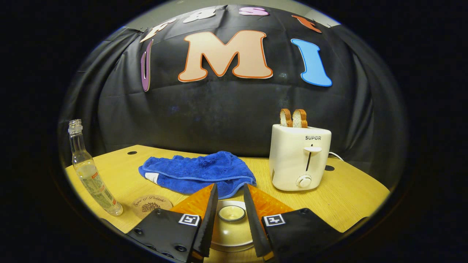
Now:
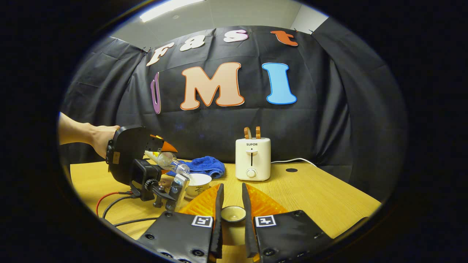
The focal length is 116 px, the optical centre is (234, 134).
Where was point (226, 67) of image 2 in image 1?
[247, 35]
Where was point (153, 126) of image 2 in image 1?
[141, 108]
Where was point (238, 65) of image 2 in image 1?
[262, 34]
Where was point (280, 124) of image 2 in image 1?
[317, 110]
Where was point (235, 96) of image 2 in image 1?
[261, 67]
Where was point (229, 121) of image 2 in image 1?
[252, 99]
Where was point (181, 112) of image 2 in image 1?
[179, 86]
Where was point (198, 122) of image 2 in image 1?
[204, 99]
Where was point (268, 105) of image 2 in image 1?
[302, 83]
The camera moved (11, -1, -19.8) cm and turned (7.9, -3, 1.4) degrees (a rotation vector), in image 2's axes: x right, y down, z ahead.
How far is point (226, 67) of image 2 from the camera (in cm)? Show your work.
Same point in image 1: (247, 35)
Lens distortion: too large to triangulate
Estimated depth ≈ 58.9 cm
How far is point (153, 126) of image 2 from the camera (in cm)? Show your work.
Same point in image 1: (141, 108)
Lens distortion: too large to triangulate
Estimated depth ≈ 72.1 cm
